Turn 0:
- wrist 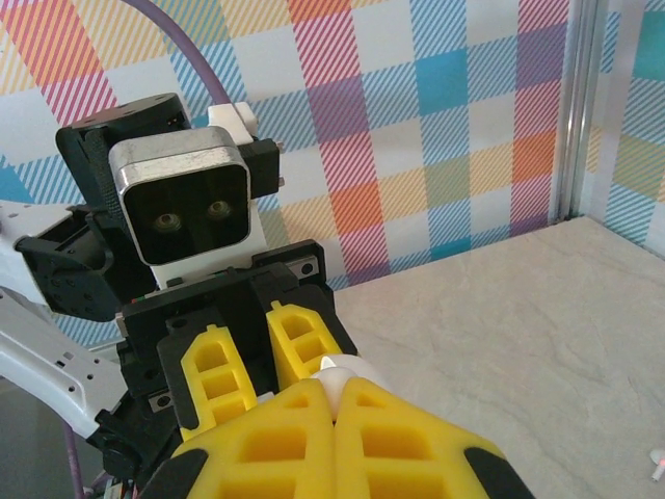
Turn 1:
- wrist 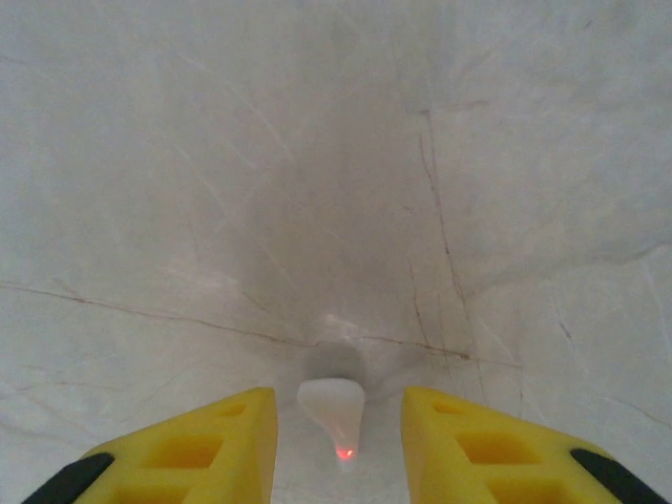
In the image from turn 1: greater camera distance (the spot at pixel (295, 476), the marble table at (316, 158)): The spot at pixel (295, 476).
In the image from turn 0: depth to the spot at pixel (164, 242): 14.5 cm.
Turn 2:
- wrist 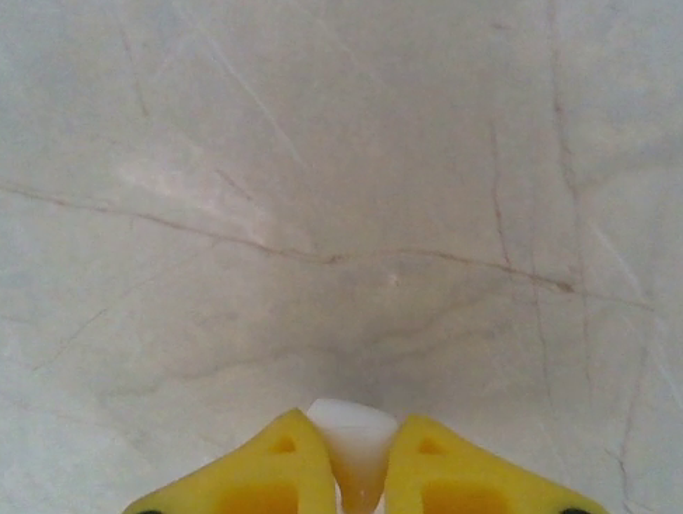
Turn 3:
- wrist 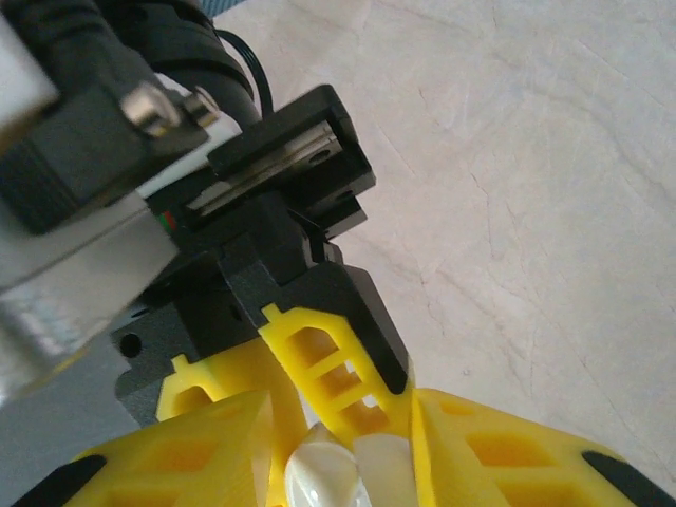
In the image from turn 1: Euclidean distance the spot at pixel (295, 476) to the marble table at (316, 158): 9.4 cm.
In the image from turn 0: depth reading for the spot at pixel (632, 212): 68.4 cm.
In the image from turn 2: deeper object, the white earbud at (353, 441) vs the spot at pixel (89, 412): The spot at pixel (89, 412).
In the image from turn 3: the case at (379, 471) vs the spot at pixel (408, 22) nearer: The case at (379, 471).
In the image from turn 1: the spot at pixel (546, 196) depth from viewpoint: 8.3 cm.
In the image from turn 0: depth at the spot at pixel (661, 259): 64.7 cm.
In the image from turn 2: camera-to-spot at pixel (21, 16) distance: 7.1 cm.
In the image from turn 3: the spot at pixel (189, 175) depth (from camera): 10.1 cm.
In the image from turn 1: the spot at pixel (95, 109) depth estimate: 8.3 cm.
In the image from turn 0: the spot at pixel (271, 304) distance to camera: 16.5 cm.
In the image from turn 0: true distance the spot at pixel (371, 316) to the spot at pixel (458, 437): 60.4 cm.
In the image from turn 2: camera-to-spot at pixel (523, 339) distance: 9.1 cm.
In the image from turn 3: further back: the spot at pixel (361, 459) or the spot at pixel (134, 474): The spot at pixel (361, 459).
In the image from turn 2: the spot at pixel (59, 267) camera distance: 9.3 cm.
